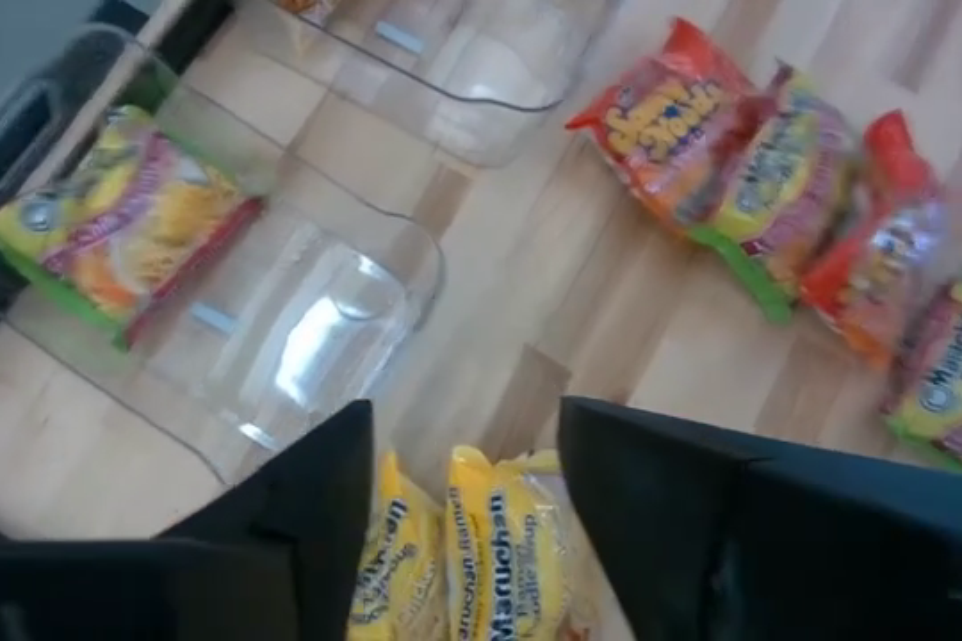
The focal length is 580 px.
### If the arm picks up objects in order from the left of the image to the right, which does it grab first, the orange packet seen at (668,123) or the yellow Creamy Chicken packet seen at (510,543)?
The yellow Creamy Chicken packet.

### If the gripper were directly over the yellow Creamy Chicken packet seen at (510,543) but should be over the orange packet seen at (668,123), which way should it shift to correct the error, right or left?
Right.

